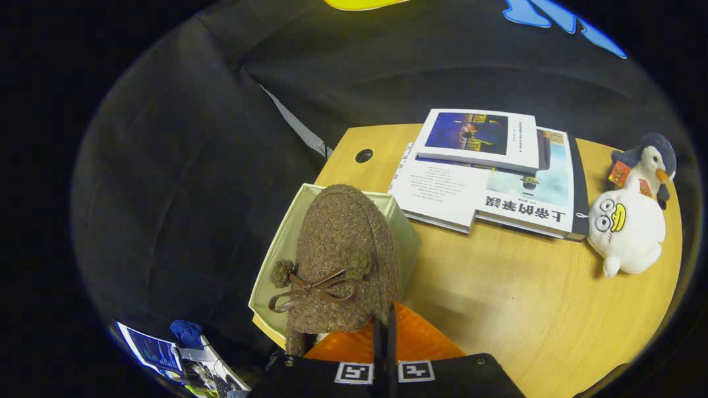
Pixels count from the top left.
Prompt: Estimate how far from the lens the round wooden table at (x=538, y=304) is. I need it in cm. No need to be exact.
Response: around 22 centimetres

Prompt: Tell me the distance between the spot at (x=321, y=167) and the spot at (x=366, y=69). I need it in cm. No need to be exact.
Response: around 65 centimetres

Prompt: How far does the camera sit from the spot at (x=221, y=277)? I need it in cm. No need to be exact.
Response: around 79 centimetres

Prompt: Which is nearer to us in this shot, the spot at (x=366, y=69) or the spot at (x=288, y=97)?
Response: the spot at (x=366, y=69)

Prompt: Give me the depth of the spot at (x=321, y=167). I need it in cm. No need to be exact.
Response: around 111 centimetres

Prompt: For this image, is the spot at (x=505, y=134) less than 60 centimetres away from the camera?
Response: yes

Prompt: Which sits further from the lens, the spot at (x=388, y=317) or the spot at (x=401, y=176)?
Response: the spot at (x=401, y=176)

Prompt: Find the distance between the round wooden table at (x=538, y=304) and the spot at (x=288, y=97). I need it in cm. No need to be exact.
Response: around 111 centimetres

